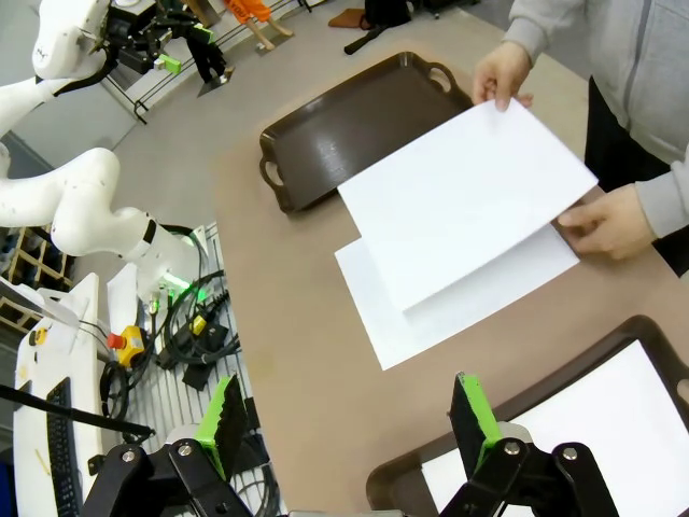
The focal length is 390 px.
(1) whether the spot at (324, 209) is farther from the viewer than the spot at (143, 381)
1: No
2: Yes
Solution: 1: No
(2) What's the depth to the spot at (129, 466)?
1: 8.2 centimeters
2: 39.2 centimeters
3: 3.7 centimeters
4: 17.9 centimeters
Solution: 1: 8.2 centimeters
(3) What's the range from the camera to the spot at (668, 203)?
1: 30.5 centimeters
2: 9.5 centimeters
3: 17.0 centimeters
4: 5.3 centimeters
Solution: 1: 30.5 centimeters
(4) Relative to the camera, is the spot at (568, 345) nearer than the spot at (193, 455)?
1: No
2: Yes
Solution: 1: No
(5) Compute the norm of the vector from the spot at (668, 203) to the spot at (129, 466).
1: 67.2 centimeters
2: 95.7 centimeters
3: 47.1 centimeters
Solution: 3: 47.1 centimeters
